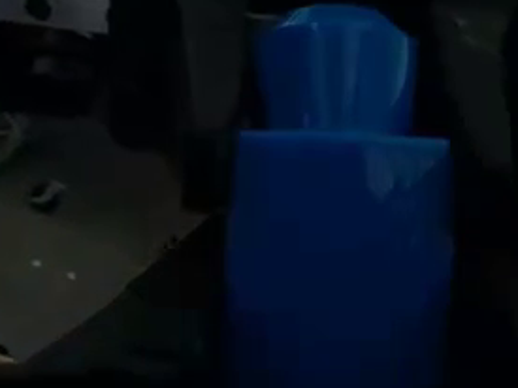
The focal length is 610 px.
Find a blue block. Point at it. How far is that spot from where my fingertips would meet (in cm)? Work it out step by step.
Where the fingertips would meet: pixel (330, 247), depth ≈ 11.0 cm
Blue block: pixel (338, 226), depth ≈ 7.9 cm
Ahead = object depth - fingertip depth = 7.9 - 11.0 = -3.1 cm
Right of the fingertips ≈ -0.2 cm
Down from the fingertips ≈ -0.8 cm
Distance = √(ahead² + right² + down²) = √((-3.1)² + (-0.2)² + (-0.8)²) = 3.2 cm
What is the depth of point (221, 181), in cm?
7.9
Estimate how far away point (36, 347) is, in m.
1.74
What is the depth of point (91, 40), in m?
0.16
